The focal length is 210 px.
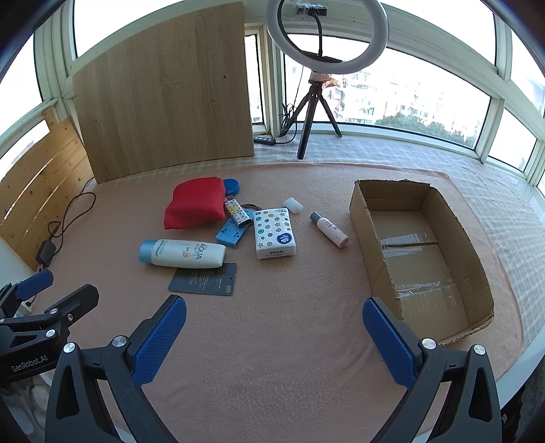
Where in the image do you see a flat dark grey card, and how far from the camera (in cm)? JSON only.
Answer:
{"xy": [204, 279], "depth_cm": 28.0}

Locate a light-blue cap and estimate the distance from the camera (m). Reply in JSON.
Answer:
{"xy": [146, 251], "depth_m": 0.283}

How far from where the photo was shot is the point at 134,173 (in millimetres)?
499

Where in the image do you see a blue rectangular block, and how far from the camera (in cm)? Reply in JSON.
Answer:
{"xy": [230, 233], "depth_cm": 32.0}

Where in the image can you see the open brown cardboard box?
(477, 273)

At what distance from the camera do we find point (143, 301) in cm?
26.0

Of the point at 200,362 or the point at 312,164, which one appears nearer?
the point at 200,362

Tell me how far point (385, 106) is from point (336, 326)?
0.659 m

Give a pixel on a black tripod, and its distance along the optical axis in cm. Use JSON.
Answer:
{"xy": [310, 116], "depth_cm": 42.4}

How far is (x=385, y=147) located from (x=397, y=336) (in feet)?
1.992

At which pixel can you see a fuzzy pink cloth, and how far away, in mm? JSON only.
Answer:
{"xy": [273, 341], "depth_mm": 225}

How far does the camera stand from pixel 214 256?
0.921ft

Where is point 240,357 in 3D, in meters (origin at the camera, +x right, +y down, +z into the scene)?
(-0.037, 0.139, 0.213)

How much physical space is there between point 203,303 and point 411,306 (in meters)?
0.278

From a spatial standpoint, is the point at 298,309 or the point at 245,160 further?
the point at 245,160

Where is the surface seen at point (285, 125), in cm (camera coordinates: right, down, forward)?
(3.2, -29.7, 50.7)

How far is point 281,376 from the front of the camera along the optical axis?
7.77 inches

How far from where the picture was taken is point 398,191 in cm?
31.1

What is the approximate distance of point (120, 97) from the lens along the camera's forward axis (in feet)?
1.144

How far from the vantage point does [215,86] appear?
369mm

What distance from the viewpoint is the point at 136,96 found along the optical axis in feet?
1.169

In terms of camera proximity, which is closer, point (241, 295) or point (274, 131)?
point (241, 295)

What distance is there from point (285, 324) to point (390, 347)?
180 mm
